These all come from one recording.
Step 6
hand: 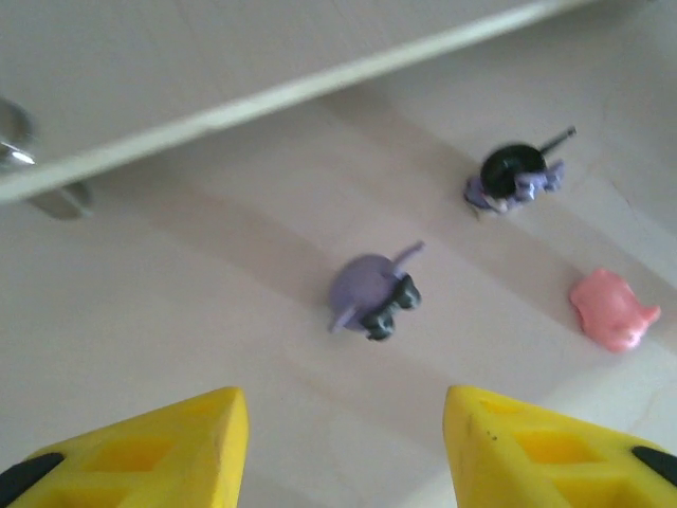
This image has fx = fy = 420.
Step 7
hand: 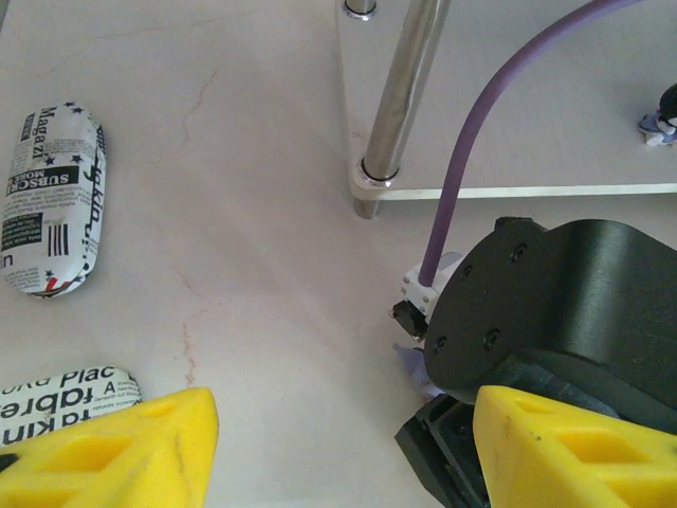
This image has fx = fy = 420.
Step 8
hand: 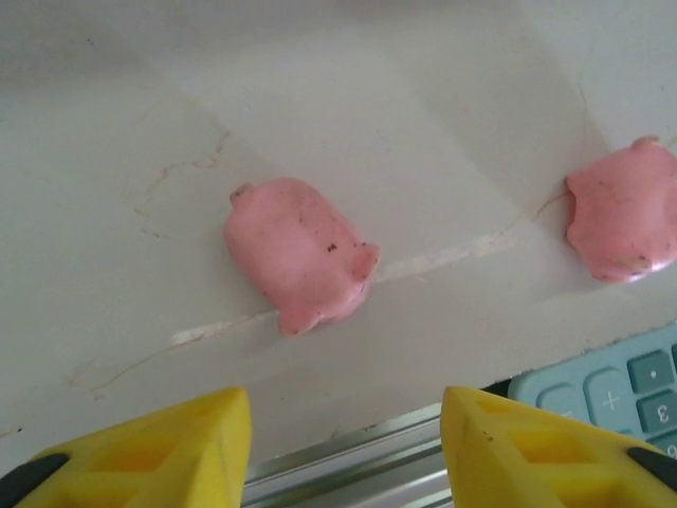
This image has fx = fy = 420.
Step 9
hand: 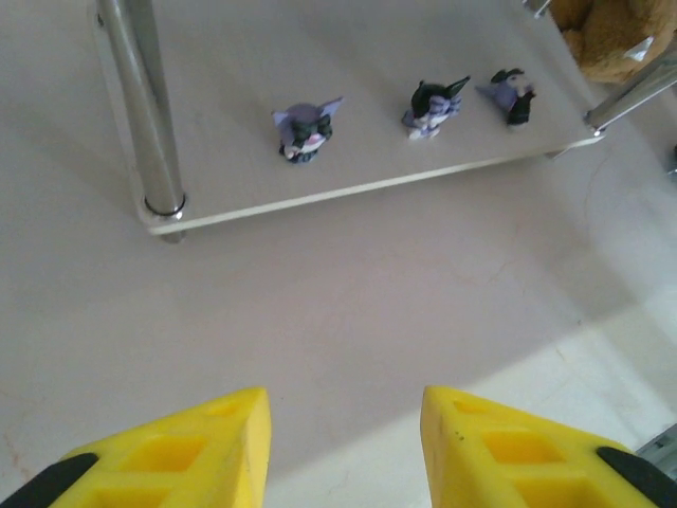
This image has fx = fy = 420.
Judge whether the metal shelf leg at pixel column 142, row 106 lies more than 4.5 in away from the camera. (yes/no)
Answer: yes
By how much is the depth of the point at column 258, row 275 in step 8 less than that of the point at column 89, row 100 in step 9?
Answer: 10.4 in
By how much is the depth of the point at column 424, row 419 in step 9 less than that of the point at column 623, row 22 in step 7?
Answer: 11.2 in
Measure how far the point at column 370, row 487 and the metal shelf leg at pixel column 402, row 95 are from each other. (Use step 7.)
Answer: 10.1 in
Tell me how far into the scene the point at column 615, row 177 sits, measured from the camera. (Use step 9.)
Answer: 21.6 in
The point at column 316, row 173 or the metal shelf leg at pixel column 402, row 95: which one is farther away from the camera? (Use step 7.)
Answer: the point at column 316, row 173
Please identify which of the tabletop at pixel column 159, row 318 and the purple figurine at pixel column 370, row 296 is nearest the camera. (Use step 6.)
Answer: the purple figurine
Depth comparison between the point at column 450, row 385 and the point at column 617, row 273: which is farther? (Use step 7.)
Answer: the point at column 450, row 385
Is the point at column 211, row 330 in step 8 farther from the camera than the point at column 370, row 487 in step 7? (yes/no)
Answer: no
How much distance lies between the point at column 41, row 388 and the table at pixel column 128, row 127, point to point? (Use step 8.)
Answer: 3.2 in
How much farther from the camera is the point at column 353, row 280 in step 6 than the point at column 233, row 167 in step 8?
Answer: 2.6 in
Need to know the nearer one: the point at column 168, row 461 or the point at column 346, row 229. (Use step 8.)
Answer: the point at column 168, row 461
